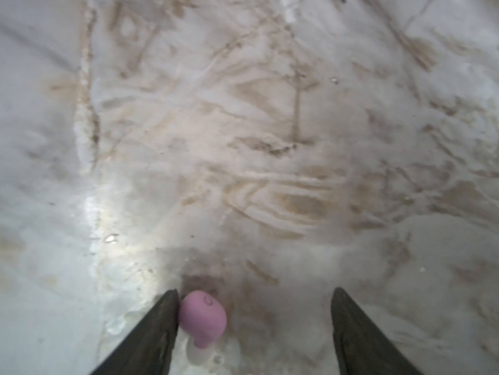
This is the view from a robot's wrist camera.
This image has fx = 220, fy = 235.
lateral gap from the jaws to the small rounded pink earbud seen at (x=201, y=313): 1 in to the left
